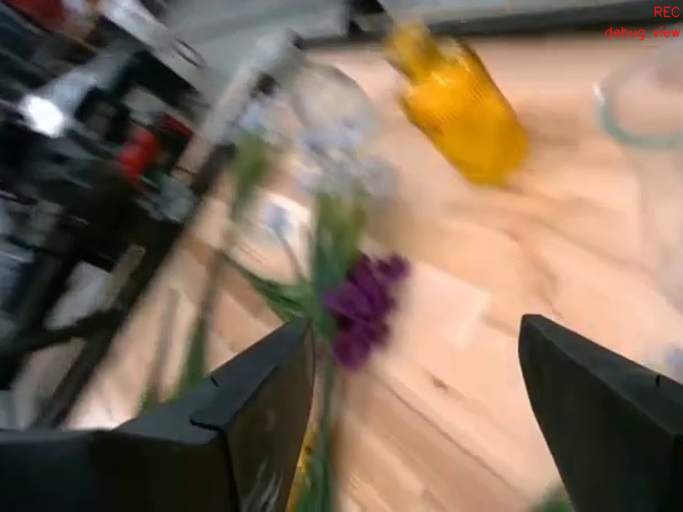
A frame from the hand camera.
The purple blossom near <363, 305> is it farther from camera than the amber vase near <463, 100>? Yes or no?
yes
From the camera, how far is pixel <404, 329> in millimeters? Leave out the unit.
345
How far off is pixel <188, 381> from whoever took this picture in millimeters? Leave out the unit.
505
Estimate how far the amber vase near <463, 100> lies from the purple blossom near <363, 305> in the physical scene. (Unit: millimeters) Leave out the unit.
170
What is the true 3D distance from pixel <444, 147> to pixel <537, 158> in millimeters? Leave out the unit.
69
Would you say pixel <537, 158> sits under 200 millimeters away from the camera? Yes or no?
no
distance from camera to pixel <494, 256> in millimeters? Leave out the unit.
319
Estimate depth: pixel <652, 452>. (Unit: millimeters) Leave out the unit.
59
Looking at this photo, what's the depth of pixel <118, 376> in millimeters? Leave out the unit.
620
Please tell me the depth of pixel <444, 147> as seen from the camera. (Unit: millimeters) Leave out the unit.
333
